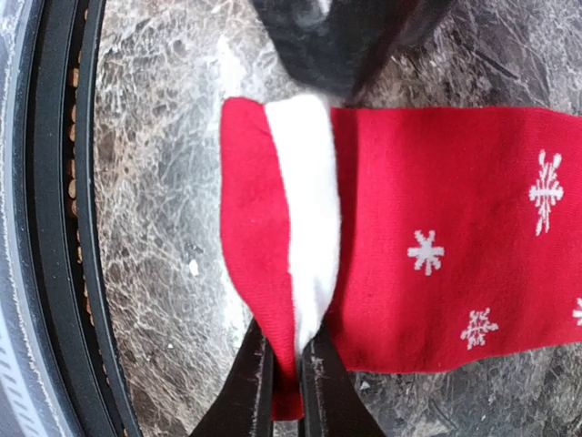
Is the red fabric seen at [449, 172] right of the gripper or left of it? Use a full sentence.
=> Relative to my fingers, the red fabric seen at [449, 172] is on my right.
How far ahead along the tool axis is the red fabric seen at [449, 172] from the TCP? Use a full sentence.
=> In the pointing direction, the distance still to close between the jaws and the red fabric seen at [449, 172] is 0.9in.
